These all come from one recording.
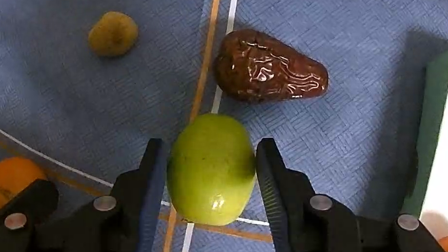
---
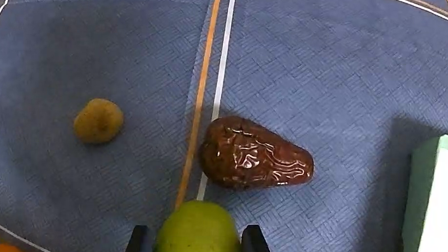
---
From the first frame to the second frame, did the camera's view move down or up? Up.
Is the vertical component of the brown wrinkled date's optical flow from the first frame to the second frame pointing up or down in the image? Down.
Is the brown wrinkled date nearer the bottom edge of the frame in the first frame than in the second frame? No.
